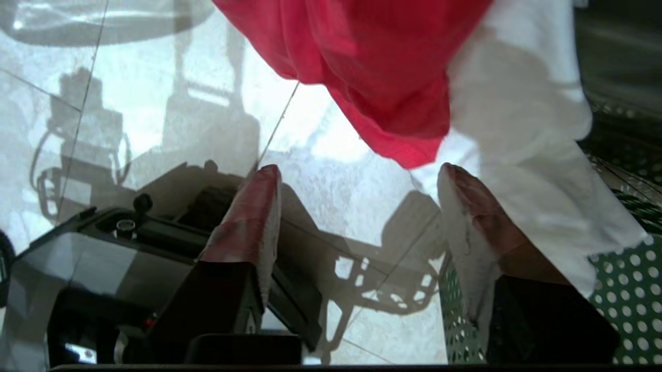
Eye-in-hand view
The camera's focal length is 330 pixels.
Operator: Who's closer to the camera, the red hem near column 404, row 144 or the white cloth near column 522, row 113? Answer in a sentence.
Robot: The white cloth is nearer the lens.
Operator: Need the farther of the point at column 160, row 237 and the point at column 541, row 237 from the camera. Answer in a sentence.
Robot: The point at column 160, row 237 is more distant.
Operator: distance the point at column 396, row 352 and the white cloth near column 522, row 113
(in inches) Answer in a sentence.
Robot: It comes to 26.3 in.
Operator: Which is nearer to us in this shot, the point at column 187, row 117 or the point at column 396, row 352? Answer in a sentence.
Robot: The closer one is the point at column 187, row 117.
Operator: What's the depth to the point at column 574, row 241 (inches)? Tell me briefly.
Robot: Approximately 11.4 in.
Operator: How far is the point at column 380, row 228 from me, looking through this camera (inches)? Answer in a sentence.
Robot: I'd estimate 25.6 in.
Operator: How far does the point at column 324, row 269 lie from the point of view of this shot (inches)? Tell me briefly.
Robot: Maybe 27.5 in.
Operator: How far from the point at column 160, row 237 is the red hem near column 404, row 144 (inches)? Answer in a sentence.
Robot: My estimate is 13.6 in.
